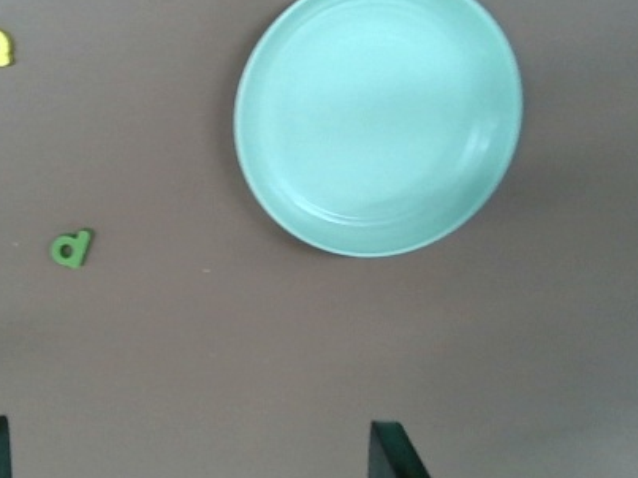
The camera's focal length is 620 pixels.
Aiming the tool tip at the mint-green plate at 380,102 without moving forward requires 0.118 m right and 0.105 m up.
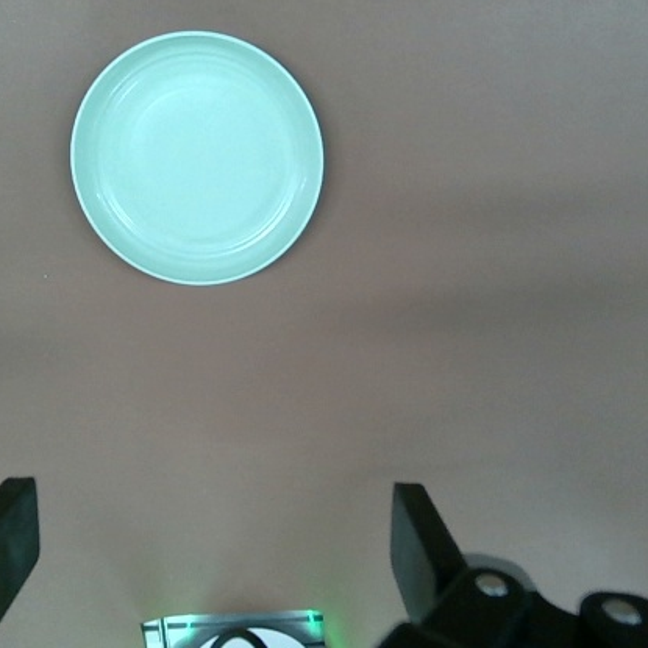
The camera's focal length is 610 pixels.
Aiming the tool tip at the mint-green plate at 199,139 without moving forward requires 0.035 m left and 0.131 m up.
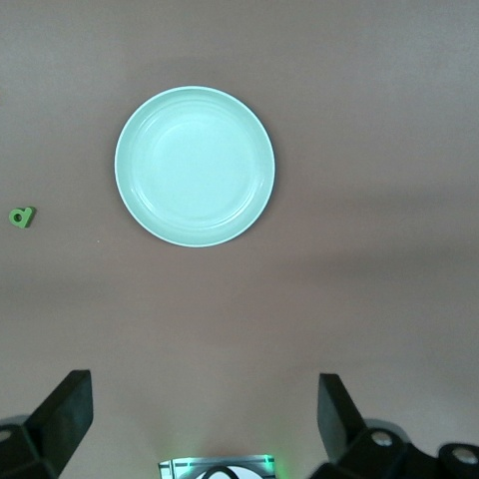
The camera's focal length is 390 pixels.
Aiming the tool tip at the mint-green plate at 195,167 without moving forward requires 0.036 m left and 0.115 m up.
